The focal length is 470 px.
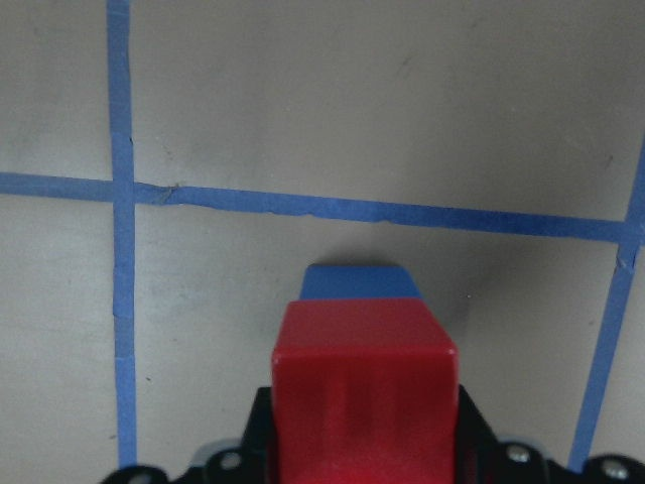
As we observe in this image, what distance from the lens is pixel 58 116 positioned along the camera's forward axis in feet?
0.690

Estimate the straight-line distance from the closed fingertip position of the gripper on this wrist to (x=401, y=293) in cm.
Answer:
5.0

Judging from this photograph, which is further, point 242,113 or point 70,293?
point 70,293

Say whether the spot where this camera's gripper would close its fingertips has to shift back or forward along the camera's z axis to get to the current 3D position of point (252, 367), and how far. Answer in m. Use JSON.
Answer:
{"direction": "forward", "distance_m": 0.077}

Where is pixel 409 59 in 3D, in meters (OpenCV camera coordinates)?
(0.037, -0.079, 0.202)

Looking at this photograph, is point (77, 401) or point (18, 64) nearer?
point (18, 64)

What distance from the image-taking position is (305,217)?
0.219 metres

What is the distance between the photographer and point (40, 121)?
0.211 meters

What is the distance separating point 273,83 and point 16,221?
13.9 cm

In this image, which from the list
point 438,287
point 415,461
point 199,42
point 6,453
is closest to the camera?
point 415,461

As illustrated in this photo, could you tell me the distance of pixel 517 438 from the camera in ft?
0.798

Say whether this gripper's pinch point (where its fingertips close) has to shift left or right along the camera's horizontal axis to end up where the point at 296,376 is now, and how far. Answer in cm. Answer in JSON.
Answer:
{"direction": "left", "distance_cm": 2.0}

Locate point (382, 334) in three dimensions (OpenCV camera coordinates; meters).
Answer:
(0.017, 0.028, 0.140)

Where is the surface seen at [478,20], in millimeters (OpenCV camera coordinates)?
(65, -94, 198)

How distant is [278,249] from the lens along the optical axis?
0.729 feet

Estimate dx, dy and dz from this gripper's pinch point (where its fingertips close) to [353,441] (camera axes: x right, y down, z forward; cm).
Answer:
(-0.4, -0.1, -2.7)

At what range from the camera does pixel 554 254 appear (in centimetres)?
22.1

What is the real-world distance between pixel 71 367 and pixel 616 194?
278mm

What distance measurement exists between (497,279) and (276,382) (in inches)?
5.30

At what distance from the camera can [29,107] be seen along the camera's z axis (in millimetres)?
209

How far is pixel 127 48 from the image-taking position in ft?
0.666

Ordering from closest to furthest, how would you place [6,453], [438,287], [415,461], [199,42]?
[415,461] → [199,42] → [438,287] → [6,453]

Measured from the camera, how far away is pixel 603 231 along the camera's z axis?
21.8 cm

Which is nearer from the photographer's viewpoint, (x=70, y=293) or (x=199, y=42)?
(x=199, y=42)

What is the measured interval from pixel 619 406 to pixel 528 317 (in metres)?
0.071

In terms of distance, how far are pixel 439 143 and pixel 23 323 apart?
221 mm

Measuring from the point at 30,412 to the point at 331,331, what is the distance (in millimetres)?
197
